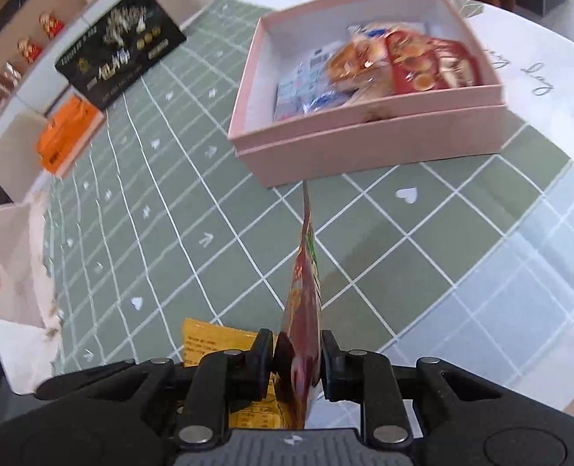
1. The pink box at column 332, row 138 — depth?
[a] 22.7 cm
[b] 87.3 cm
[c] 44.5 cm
[a] 22.7 cm
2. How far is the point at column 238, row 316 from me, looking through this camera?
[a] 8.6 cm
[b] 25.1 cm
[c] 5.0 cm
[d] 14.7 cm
[b] 25.1 cm
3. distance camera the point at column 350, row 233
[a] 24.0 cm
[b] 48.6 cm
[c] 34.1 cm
[a] 24.0 cm
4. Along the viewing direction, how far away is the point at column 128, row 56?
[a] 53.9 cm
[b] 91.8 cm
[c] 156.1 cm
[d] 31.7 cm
[a] 53.9 cm
